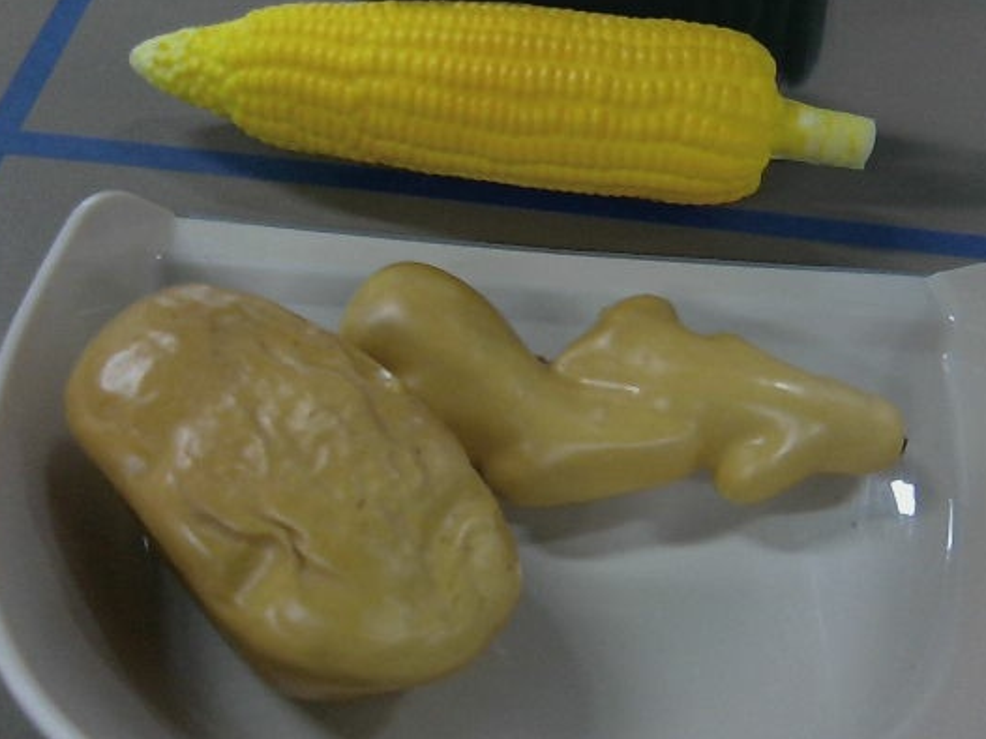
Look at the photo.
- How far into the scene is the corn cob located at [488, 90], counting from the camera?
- 22.5 centimetres
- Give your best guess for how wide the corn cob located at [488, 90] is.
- 4.6 centimetres
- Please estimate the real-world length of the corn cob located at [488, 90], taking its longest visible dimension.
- 20.9 centimetres
